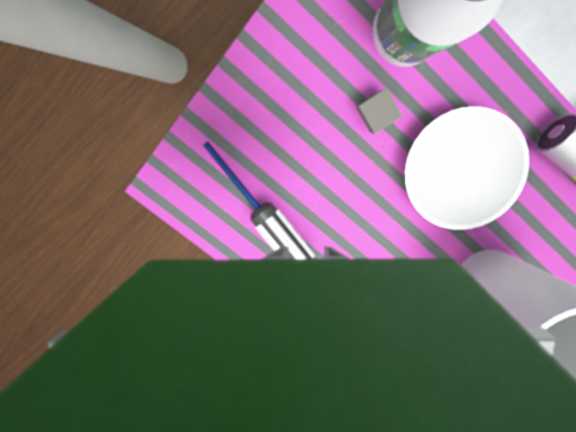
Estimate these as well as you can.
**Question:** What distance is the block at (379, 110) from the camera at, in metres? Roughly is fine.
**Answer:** About 0.24 m.

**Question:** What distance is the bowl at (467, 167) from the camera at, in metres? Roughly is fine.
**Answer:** About 0.26 m.

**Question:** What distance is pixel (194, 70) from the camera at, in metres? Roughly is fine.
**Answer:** About 0.92 m.

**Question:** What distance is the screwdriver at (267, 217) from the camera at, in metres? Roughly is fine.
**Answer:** About 0.26 m.

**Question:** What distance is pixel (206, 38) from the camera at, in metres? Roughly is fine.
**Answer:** About 0.90 m.

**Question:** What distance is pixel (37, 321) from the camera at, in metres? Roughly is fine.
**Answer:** About 1.16 m.

